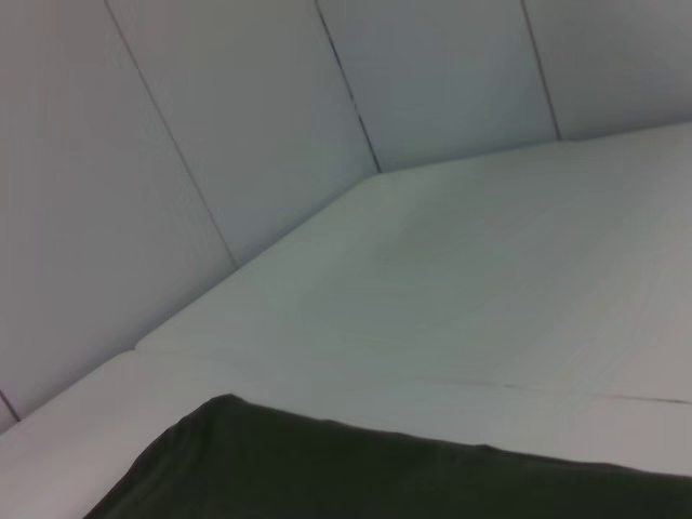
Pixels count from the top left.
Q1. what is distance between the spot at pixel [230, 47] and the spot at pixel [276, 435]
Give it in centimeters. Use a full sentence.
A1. In the real scene, the spot at pixel [230, 47] and the spot at pixel [276, 435] are separated by 74.8 cm, point to point.

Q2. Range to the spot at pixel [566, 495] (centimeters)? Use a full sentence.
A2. The z-distance from the camera to the spot at pixel [566, 495] is 37.9 cm.

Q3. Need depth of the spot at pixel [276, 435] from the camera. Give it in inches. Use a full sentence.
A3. Relative to the camera, the spot at pixel [276, 435] sits at a depth of 21.7 in.

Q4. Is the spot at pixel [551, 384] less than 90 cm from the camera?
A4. yes

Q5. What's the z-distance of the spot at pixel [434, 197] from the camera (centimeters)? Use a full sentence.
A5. Seen from the camera, the spot at pixel [434, 197] lies at a depth of 101.2 cm.

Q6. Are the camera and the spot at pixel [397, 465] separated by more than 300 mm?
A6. yes

